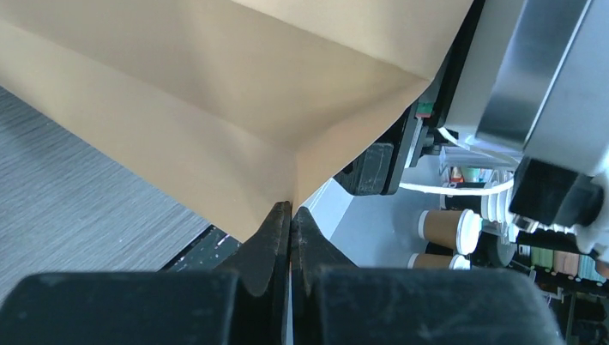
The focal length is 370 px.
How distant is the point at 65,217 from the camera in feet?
0.90

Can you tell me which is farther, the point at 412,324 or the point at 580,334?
the point at 580,334

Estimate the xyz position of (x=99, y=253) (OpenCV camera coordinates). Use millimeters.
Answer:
(-166, 66, 296)

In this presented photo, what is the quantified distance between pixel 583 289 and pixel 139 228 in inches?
167.80

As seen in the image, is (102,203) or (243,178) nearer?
(243,178)

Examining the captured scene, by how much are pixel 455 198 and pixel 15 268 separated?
800mm

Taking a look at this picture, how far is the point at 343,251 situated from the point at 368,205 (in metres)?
0.09

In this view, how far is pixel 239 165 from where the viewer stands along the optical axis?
141mm

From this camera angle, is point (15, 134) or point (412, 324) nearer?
point (412, 324)

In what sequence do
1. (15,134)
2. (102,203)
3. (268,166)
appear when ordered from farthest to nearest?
(102,203) → (15,134) → (268,166)

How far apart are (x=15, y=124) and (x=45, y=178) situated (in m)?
0.04

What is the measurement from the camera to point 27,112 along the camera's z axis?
0.25 metres

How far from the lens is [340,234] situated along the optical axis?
566 mm

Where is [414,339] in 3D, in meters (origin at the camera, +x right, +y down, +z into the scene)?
(0.009, 0.014, 0.031)

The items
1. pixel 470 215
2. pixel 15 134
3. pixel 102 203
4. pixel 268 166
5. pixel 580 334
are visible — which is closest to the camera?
pixel 268 166

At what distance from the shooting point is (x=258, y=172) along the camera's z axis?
140mm

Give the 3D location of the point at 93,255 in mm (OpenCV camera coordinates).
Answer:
(-170, 66, 292)

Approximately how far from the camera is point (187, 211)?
357 millimetres

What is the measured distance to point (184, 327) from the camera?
0.102 ft

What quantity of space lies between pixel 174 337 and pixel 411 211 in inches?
30.24

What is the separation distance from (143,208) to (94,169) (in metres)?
0.06

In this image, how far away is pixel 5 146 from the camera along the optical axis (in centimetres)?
24.1

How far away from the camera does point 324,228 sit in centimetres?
53.1
